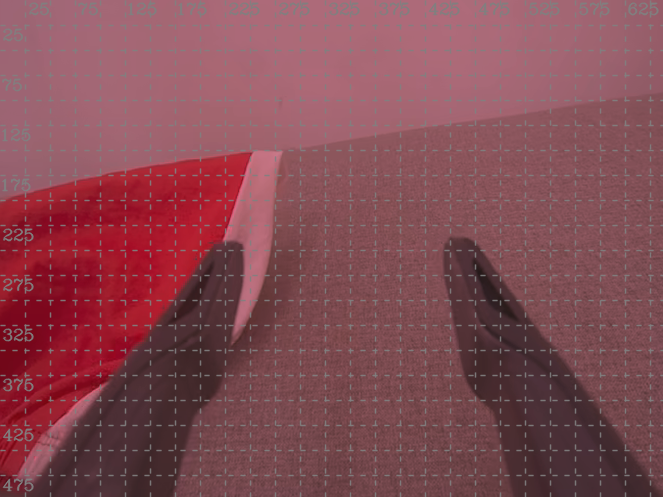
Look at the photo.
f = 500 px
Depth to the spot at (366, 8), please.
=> About 0.529 m.
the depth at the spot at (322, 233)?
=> About 0.306 m.
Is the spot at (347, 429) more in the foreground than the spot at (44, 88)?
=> Yes.
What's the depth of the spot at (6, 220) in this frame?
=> About 0.231 m.
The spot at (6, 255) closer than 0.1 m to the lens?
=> No.
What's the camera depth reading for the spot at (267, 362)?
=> About 0.231 m.
